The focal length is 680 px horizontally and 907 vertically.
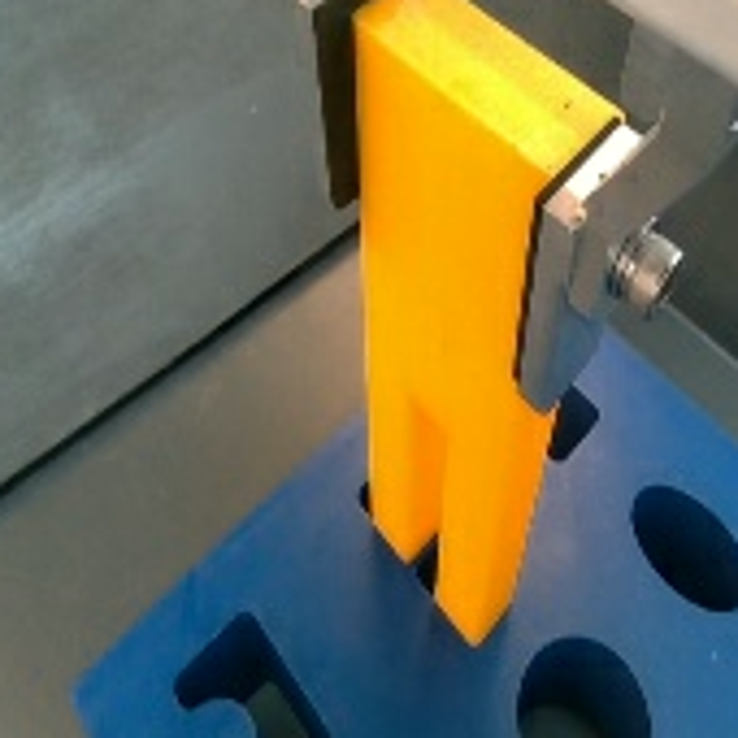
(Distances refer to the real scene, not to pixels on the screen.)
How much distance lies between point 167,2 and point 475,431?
0.930ft

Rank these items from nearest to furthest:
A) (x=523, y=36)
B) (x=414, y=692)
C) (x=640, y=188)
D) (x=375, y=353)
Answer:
1. (x=640, y=188)
2. (x=375, y=353)
3. (x=414, y=692)
4. (x=523, y=36)

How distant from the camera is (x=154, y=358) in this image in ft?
1.145

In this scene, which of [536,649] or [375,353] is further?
[536,649]

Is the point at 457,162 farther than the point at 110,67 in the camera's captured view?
No

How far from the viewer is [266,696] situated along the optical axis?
26.9cm

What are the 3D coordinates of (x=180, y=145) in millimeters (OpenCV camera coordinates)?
(-97, -87, 360)

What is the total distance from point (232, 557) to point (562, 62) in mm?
275

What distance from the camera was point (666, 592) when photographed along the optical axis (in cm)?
23.0

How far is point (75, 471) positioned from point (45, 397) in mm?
30

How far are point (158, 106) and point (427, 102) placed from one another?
0.268 m

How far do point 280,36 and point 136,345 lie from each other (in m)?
0.151

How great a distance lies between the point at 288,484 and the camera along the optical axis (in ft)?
0.860

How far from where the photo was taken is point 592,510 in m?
0.248

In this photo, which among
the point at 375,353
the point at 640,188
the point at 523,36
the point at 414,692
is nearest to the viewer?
the point at 640,188

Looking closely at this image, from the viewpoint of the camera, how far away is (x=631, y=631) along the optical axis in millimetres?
224

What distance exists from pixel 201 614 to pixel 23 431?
14.0 cm

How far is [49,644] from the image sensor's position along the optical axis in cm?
28.9

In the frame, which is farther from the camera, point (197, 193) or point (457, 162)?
point (197, 193)

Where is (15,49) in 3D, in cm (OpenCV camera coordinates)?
(-16.7, -11.3, 33.4)

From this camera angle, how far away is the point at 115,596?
29.8 centimetres

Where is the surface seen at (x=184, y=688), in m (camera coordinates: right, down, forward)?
(-0.062, 0.081, 0.232)

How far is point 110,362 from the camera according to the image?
0.341 m
